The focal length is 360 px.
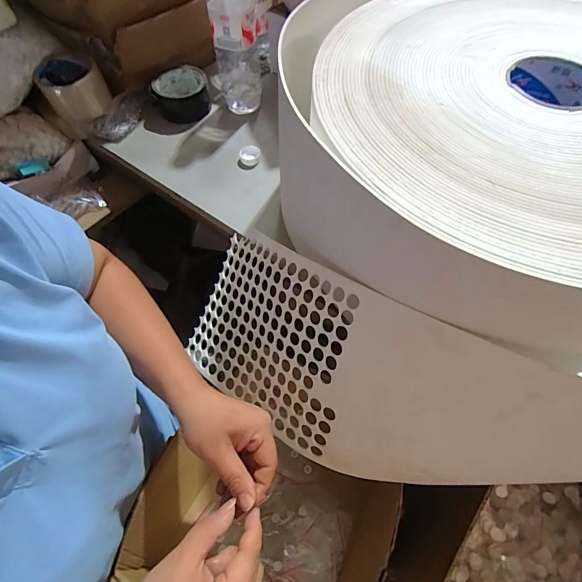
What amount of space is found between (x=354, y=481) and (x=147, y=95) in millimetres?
711

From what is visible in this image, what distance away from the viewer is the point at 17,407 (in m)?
0.23

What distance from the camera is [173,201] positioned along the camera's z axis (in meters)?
0.57

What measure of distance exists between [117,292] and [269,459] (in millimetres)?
235

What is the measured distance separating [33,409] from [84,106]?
53.1 cm

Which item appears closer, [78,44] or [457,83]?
[457,83]

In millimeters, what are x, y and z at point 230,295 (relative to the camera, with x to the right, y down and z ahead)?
(-80, 6, 471)

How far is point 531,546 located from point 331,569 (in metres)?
0.28

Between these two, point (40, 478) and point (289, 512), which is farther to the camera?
point (289, 512)

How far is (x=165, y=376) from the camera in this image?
343 millimetres

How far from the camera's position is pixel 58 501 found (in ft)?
0.81

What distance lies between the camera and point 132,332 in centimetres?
36.4

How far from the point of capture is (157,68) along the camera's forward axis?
657 mm

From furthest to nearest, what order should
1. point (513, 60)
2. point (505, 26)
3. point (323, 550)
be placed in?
point (323, 550) > point (505, 26) > point (513, 60)

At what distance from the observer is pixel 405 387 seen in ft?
1.05

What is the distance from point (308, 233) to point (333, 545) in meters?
0.37

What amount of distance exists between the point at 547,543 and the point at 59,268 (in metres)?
0.69

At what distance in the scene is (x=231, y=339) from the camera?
1.501ft

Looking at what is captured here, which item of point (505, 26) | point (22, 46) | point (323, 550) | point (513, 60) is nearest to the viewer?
point (513, 60)

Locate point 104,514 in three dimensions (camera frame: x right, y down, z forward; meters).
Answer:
(-0.150, 0.180, 0.286)

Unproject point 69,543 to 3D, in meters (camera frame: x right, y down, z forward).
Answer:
(-0.154, 0.177, 0.248)

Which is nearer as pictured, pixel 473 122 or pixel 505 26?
pixel 473 122

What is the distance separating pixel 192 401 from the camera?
12.84 inches
